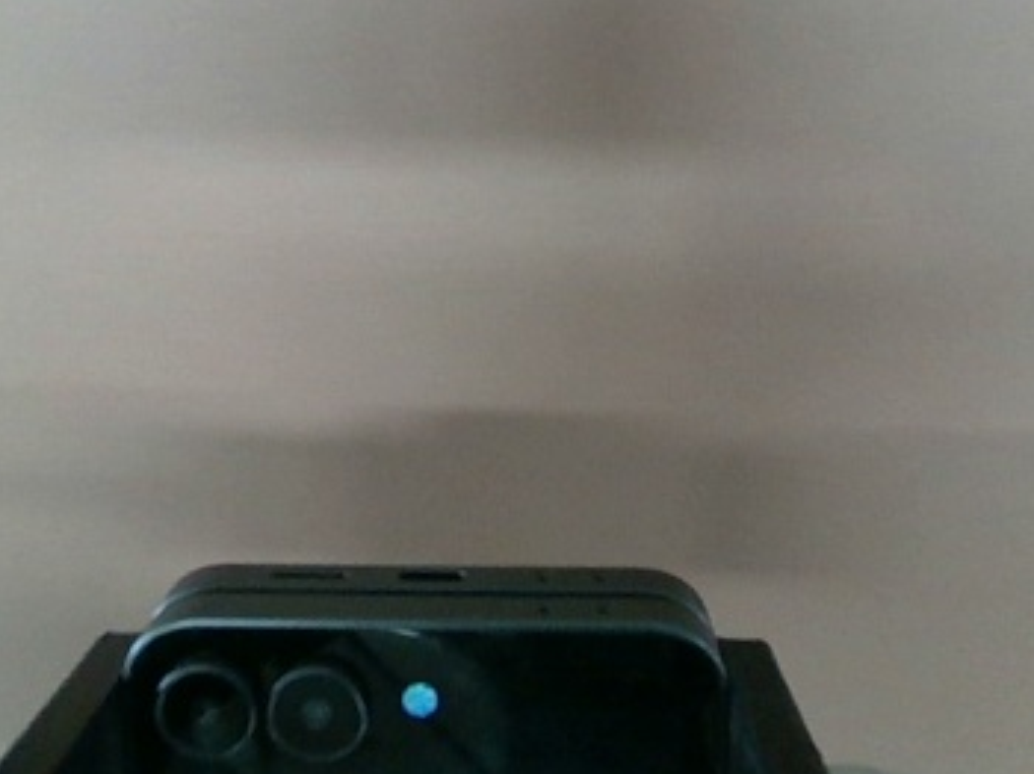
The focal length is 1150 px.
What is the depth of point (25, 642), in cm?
25.0
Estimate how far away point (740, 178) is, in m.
0.202
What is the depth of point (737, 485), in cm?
22.0
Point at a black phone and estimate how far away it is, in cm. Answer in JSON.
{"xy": [388, 751], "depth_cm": 13.0}
